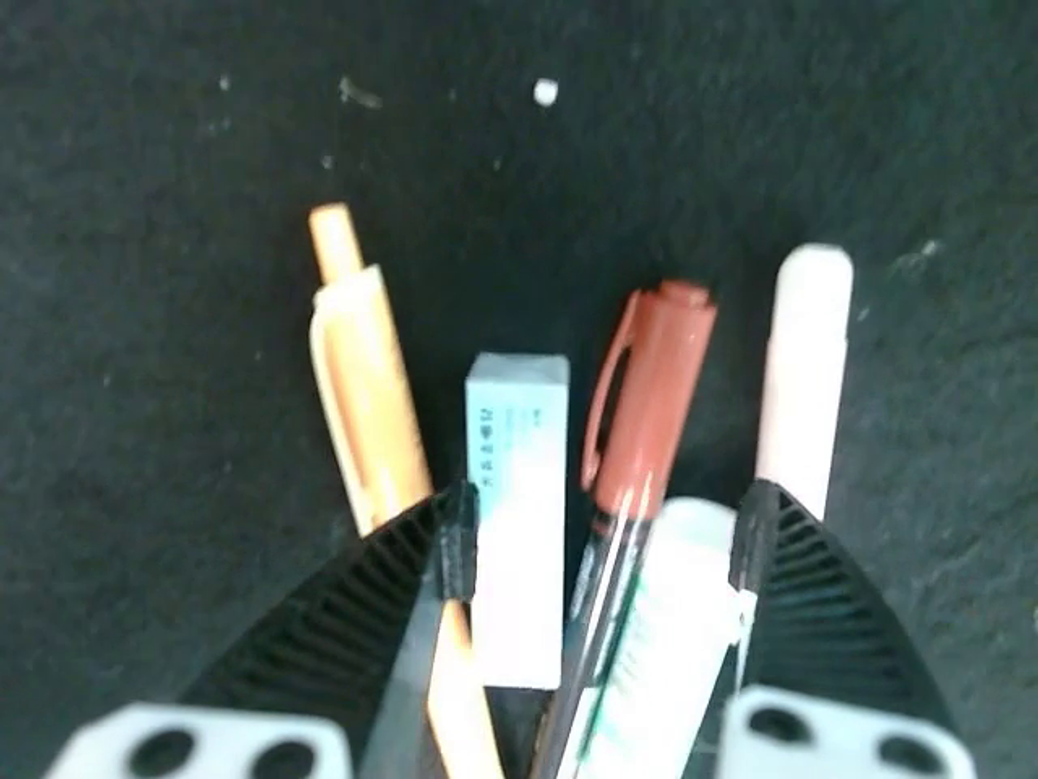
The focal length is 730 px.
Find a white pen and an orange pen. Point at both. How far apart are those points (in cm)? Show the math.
White pen: pixel (808, 375), depth: about 13.4 cm
Orange pen: pixel (365, 390), depth: about 12.8 cm
Offset across the image: about 8.0 cm
Depth offset = 13.4 - 12.8 = 0.6 cm
Straight-line distance = sqrt(offset across the image^2 + depth offset^2) = sqrt(8.0^2 + 0.6^2) = 8.0 cm
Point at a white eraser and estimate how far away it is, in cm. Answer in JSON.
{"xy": [516, 486], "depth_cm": 13.3}
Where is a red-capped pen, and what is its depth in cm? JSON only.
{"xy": [649, 390], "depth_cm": 13.0}
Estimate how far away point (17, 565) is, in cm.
13.9
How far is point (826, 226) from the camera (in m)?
0.13
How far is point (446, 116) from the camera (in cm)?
11.8
